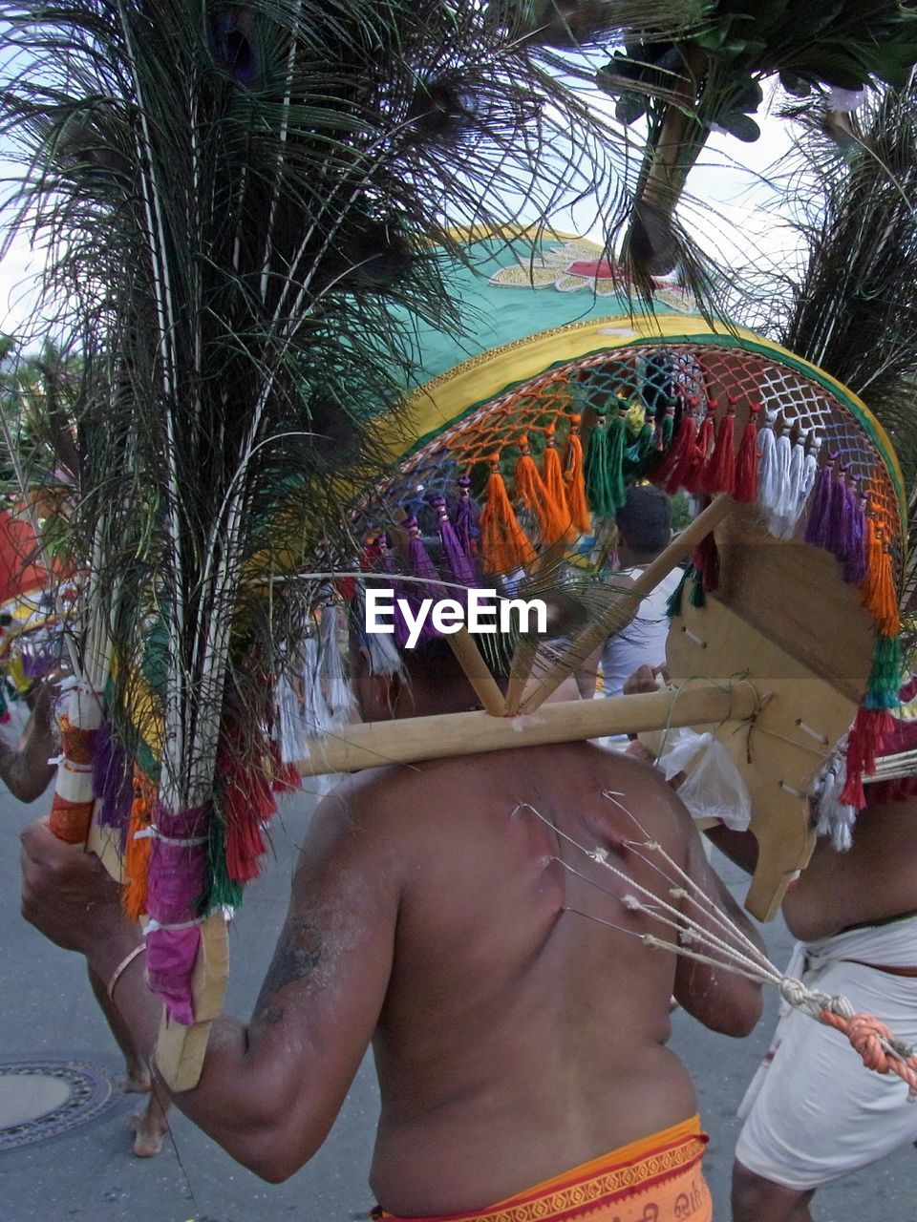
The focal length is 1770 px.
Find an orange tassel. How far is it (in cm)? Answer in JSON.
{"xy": [138, 847], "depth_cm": 176.8}
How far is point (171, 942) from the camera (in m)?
1.703
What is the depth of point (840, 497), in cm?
202.5
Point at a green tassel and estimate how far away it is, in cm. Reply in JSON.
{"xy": [616, 458], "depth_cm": 188.3}
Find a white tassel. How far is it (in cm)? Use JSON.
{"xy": [334, 670], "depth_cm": 183.1}
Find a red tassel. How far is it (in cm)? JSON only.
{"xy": [244, 811], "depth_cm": 171.9}
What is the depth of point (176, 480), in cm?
161.1
